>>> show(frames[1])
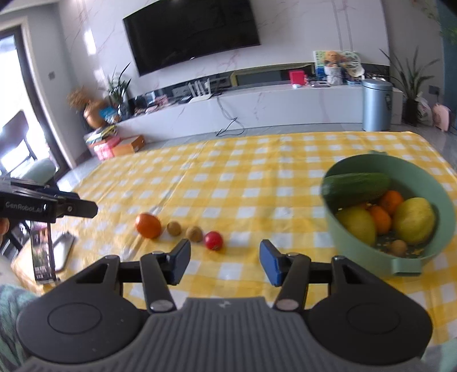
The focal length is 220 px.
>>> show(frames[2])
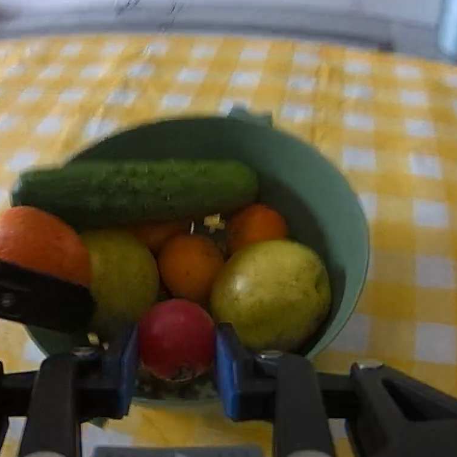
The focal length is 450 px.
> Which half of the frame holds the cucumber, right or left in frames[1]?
right
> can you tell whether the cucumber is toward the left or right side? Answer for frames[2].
left
